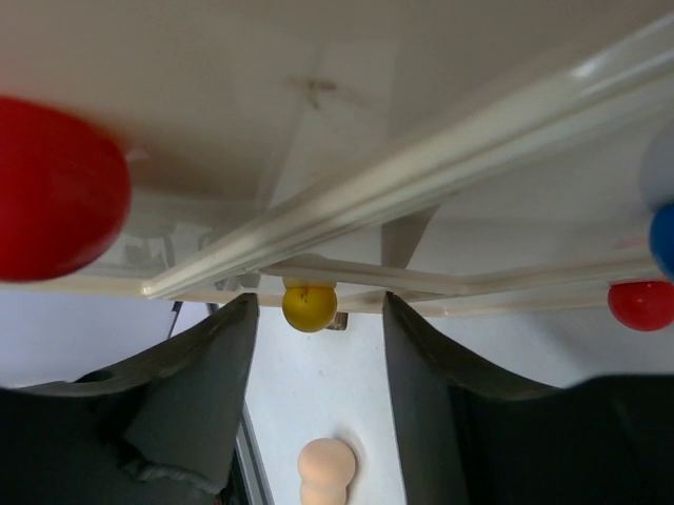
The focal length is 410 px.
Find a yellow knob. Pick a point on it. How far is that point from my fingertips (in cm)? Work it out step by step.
Where the fingertips would meet: at (319, 304), depth: about 14.9 cm
Yellow knob: at (311, 307), depth: about 14.0 cm
Forward = object depth - fingertip depth = 14.0 - 14.9 = -0.9 cm
Right of the fingertips: about -0.3 cm
Down from the fingertips: about 0.0 cm
Distance = sqrt(forward^2 + right^2 + down^2) = sqrt((-0.9)^2 + (-0.3)^2 + 0.0^2) = 0.9 cm
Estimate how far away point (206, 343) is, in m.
0.097
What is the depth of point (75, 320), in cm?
64.0
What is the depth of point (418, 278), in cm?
13.5
